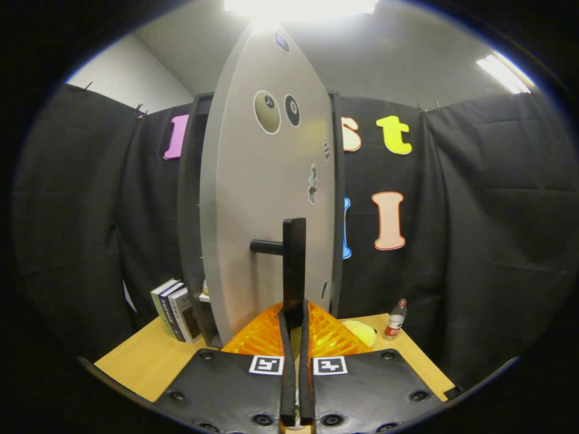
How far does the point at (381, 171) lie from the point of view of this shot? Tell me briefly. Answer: The range from the camera to the point at (381, 171) is 55 centimeters.
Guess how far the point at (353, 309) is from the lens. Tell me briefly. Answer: The point at (353, 309) appears at a camera distance of 56 centimeters.
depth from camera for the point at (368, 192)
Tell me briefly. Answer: The point at (368, 192) has a depth from the camera of 55 centimeters.
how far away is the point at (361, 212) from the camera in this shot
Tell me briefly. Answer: The point at (361, 212) lies at roughly 55 centimeters from the camera.
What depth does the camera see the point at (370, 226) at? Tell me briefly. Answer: In this image, the depth of the point at (370, 226) is roughly 55 centimeters.
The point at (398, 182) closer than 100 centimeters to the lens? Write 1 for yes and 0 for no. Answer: 1
